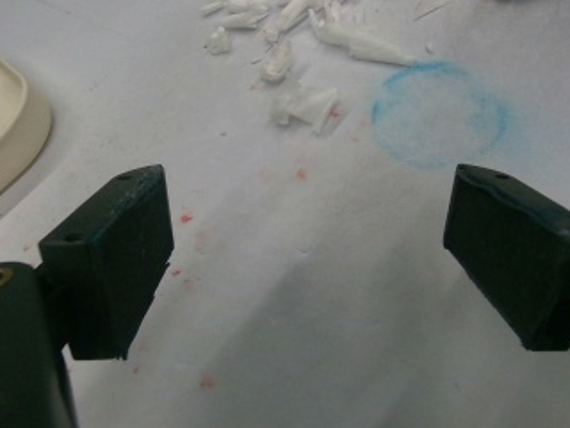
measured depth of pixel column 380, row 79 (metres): 0.152
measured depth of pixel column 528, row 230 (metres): 0.075
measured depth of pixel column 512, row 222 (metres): 0.078
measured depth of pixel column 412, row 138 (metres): 0.136
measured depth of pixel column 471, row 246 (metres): 0.091
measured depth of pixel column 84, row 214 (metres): 0.078
